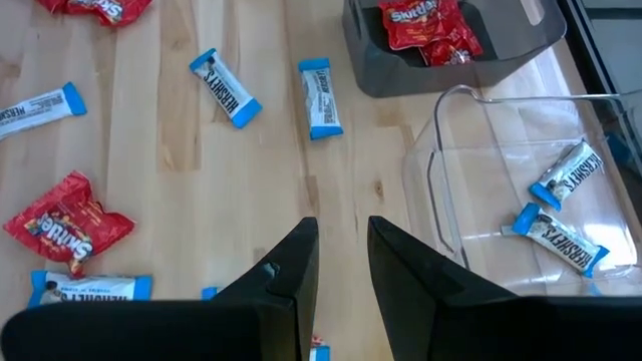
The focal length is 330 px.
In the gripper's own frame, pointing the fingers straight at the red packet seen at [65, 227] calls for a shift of 227 mm to the left and 80 mm down.
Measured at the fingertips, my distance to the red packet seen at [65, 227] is 282 mm.
